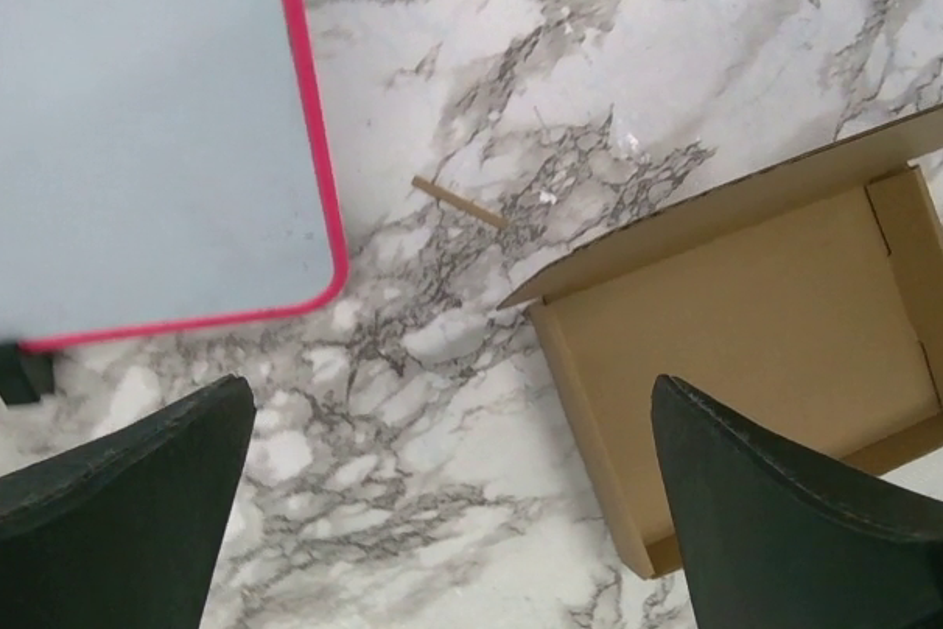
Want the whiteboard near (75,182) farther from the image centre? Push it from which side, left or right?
right

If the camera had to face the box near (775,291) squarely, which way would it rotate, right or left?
right

